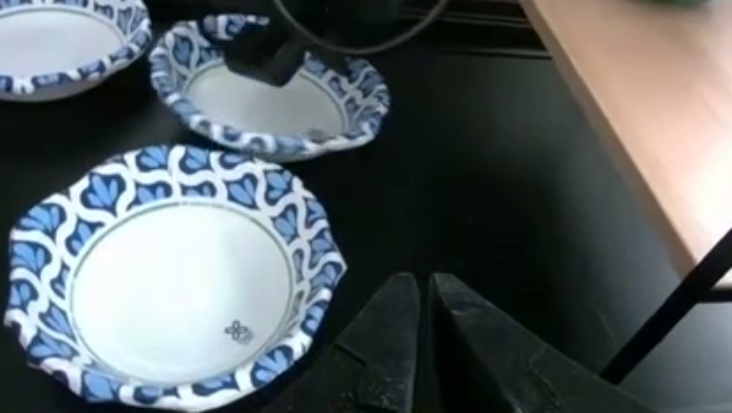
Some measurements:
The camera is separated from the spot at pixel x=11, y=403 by 29.9 centimeters.
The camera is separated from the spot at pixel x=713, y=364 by 37.3 centimeters.
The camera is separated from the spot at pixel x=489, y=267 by 40.5 centimeters.
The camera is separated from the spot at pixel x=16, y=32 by 51.2 centimeters.
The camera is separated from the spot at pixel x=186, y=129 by 46.3 centimeters.
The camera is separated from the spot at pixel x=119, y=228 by 36.1 centimeters.
